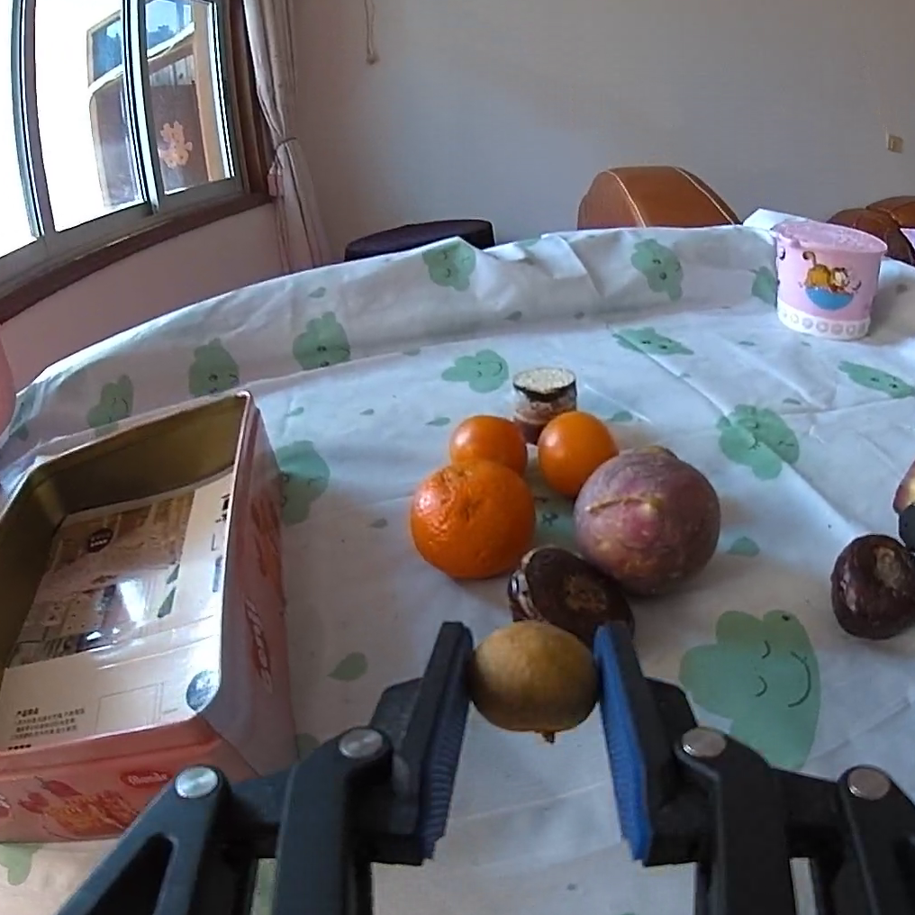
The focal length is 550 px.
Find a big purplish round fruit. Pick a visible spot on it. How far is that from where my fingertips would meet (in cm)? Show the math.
Where the fingertips would meet: pixel (531, 643), depth ≈ 13.1 cm
Big purplish round fruit: pixel (646, 520), depth ≈ 16.1 cm
Ahead = object depth - fingertip depth = 16.1 - 13.1 = 3.0 cm
Right of the fingertips ≈ 3.4 cm
Down from the fingertips ≈ -2.9 cm
Distance = √(ahead² + right² + down²) = √(3.0² + 3.4² + (-2.9)²) = 5.4 cm
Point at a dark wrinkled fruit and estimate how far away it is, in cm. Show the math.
Location: (572, 596)
Edges: (511, 574), (631, 616)
Size in the image = √((631 - 511)² + (616 - 574)²) = 127 px
Actual size ≈ 4.0 cm
Distance = focal length × actual size / size in the image = 550 × 4.0 / 127 = 17.3 cm
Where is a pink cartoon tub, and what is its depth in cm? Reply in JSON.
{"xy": [826, 285], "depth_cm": 36.4}
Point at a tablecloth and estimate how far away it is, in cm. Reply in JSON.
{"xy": [774, 461], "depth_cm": 24.6}
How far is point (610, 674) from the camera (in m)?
0.10
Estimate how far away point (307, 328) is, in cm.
38.1
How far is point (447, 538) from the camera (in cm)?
18.4
